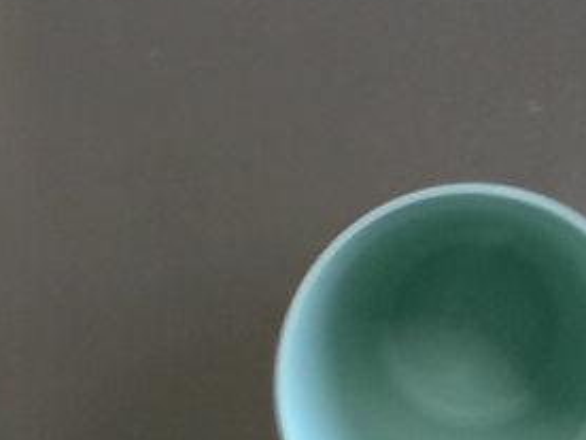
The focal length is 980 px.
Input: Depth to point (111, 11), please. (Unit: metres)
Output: ~0.28 metres.
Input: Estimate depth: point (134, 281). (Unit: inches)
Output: ~11 inches.
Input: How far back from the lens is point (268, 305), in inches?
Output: ~11 inches.
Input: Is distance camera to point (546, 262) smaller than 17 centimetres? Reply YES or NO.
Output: NO.
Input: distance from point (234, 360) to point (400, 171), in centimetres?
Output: ~7 centimetres.
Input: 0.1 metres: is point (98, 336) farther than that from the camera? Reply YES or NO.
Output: YES.
